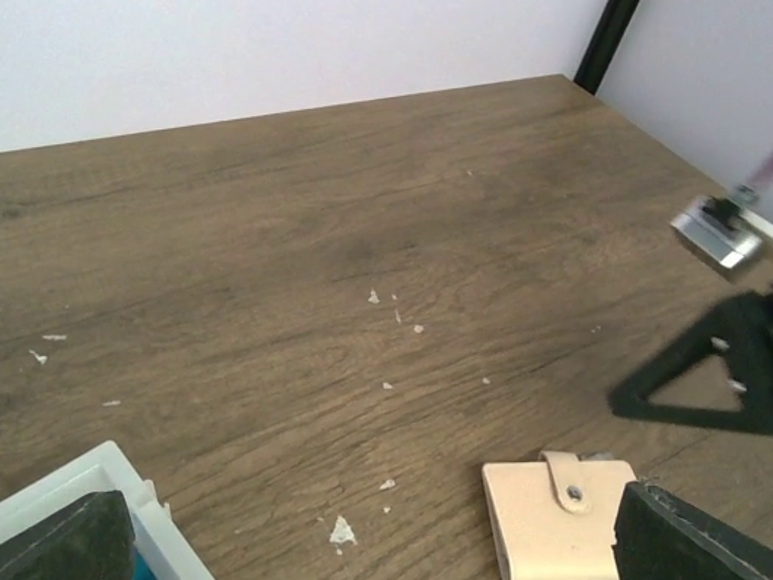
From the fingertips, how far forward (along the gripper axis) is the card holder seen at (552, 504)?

Approx. 7.7 inches.

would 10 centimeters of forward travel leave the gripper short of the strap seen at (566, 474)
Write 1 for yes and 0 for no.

1

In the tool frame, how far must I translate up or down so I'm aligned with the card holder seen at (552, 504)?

The gripper should go 7.0 inches down.

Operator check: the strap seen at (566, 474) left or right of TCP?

I'm going with right.

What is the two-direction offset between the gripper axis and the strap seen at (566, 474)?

It's 4.8 inches right and 6.7 inches down.

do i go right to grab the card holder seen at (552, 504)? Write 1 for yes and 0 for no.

1

